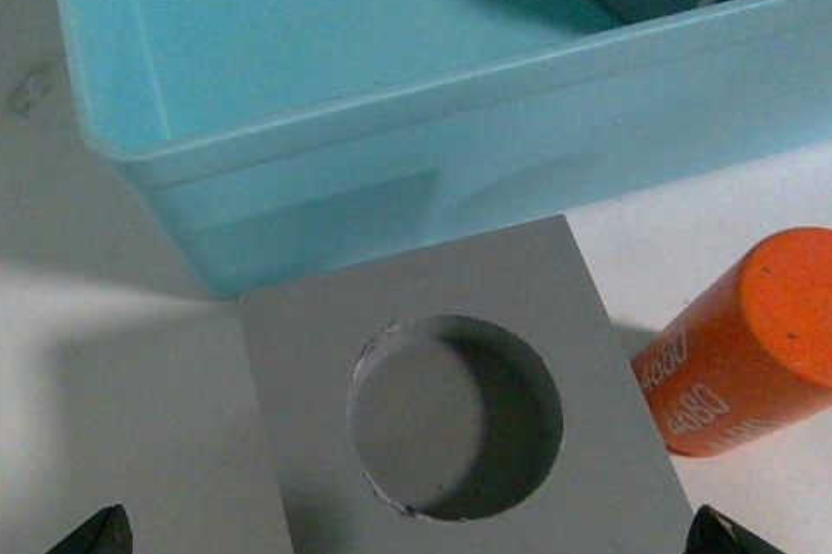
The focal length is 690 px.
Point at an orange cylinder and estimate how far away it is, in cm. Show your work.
Location: (777, 343)
Endpoints: (737, 263), (803, 417)
Span in the image = sqrt((803 - 737)^2 + (417 - 263)^2) = 168 px
Physical span: about 4.4 cm
Distance from the camera = focal length * physical span / span in the image = 690 * 4.4 / 168 = 18.1 cm
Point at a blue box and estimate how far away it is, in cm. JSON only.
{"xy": [335, 105], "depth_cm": 16.2}
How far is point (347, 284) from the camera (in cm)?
17.3
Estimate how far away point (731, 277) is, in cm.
17.7
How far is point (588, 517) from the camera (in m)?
0.15
